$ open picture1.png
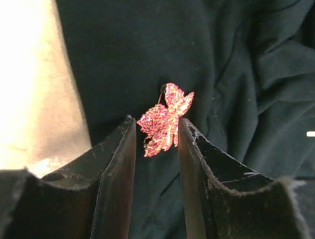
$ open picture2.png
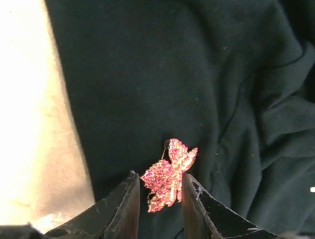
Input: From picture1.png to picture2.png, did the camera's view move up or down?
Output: Up.
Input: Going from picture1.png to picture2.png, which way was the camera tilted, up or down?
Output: Up.
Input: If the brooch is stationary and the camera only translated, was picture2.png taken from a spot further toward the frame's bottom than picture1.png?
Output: No.
